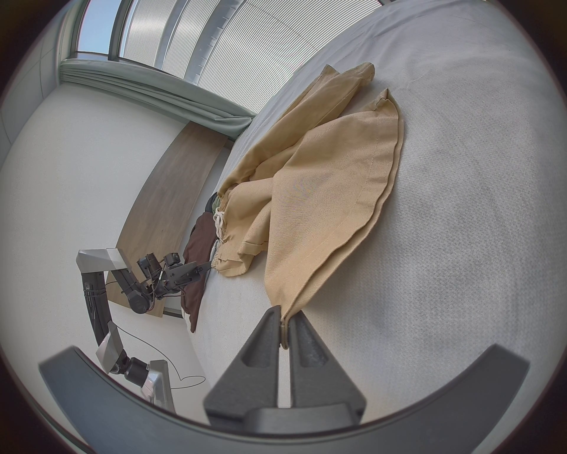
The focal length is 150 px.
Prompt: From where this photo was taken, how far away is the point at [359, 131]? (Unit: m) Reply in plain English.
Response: The point at [359, 131] appears at a camera distance of 0.117 m.

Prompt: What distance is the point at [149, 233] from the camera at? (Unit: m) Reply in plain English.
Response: Relative to the camera, the point at [149, 233] sits at a depth of 0.764 m.

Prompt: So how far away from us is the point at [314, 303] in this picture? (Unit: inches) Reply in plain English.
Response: In this image, the depth of the point at [314, 303] is roughly 4.5 in.

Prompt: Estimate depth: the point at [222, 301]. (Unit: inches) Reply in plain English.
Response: The point at [222, 301] lies at roughly 10.8 in from the camera.

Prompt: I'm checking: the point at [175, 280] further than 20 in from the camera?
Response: no

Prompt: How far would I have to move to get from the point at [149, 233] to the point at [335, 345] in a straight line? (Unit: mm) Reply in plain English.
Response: The vector from the point at [149, 233] to the point at [335, 345] has a length of 1098 mm.

